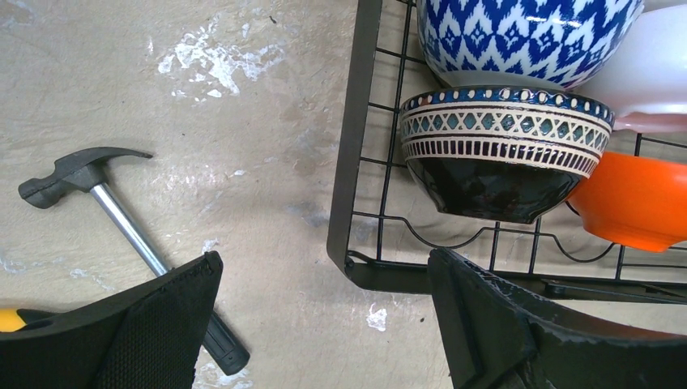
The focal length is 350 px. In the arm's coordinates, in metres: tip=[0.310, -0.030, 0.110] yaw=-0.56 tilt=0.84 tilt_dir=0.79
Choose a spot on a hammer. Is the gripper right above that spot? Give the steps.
Hammer: at (79, 174)
Where the gripper would land: (302, 230)
Error right in the picture ≈ -0.127 m
Error up in the picture ≈ 0.036 m
Picture right, in the arm's axes = (cos(yaw), sin(yaw)) = (cos(-0.56), sin(-0.56)) = (0.847, -0.531)
Picture up, in the arm's axes = (-sin(yaw), cos(yaw)) = (0.531, 0.847)
Move = error right * picture right + error up * picture up = -0.127 * (0.847, -0.531) + 0.036 * (0.531, 0.847) = (-0.088, 0.098) m
Target = tip + move = (0.310, -0.030) + (-0.088, 0.098) = (0.222, 0.068) m
Length of the move = sqrt((-0.088)^2 + 0.098^2) = 0.132 m
Lined up (within 0.02 m)? 0.132 >= 0.02, so no
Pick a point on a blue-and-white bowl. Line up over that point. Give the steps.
Blue-and-white bowl: at (539, 44)
Where the gripper would land: (302, 230)
Error right in the picture ≈ 0.092 m
Error up in the picture ≈ 0.096 m
Picture right, in the arm's axes = (cos(yaw), sin(yaw)) = (cos(-0.56), sin(-0.56)) = (0.847, -0.531)
Picture up, in the arm's axes = (-sin(yaw), cos(yaw)) = (0.531, 0.847)
Move = error right * picture right + error up * picture up = 0.092 * (0.847, -0.531) + 0.096 * (0.531, 0.847) = (0.129, 0.032) m
Target = tip + move = (0.310, -0.030) + (0.129, 0.032) = (0.439, 0.002) m
Length of the move = sqrt(0.129^2 + 0.032^2) = 0.133 m
Lined up to begin with (within 0.02 m)? 0.133 >= 0.02, so no
